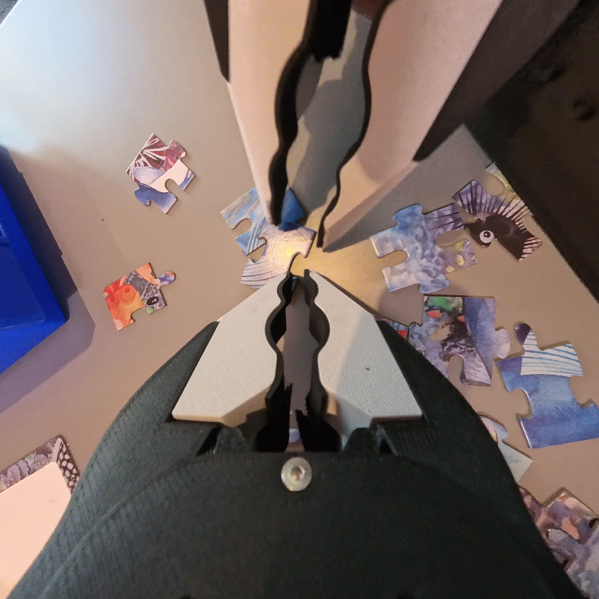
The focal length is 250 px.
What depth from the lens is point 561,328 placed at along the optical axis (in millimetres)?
125

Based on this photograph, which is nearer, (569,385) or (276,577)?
(276,577)

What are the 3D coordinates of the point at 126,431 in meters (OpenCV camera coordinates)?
(-0.041, 0.031, 0.060)

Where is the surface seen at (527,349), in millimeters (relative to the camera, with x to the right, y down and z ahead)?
(116, 25, 128)

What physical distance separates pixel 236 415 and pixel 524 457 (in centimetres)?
15.6

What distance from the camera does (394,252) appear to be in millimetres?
142

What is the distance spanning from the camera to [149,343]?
18.2 centimetres

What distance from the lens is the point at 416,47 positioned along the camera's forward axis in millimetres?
65

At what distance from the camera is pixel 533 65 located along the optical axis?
0.360 feet

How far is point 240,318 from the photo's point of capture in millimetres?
97

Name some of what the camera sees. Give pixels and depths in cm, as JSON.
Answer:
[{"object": "grey-beige worktop", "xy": [97, 97], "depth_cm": 18.7}, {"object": "blue bin", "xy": [22, 269], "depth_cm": 17.7}]

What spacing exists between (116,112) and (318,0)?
0.190 m

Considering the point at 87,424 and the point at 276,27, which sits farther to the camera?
the point at 87,424

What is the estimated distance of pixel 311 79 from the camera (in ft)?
0.377

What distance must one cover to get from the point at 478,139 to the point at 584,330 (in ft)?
0.356

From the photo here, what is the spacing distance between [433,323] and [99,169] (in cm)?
25.5

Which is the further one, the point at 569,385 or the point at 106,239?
the point at 106,239

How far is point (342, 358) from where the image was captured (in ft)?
0.261
